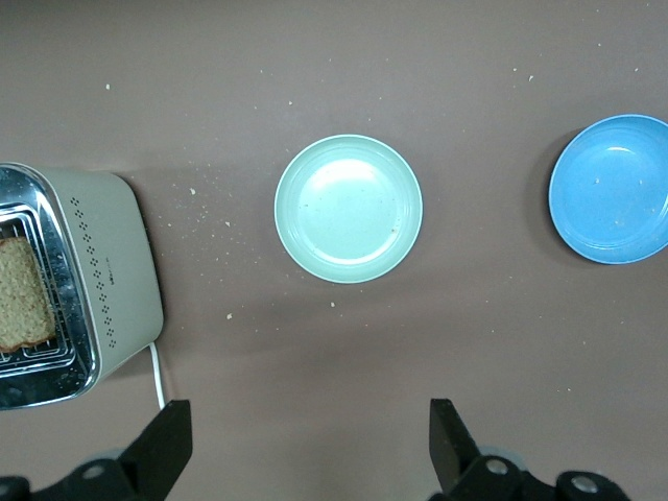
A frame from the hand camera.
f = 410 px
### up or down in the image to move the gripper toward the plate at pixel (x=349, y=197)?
Up

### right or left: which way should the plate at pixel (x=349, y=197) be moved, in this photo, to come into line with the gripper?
Left

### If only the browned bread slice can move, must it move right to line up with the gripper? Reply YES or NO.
YES

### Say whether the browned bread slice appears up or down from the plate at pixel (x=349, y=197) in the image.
Down

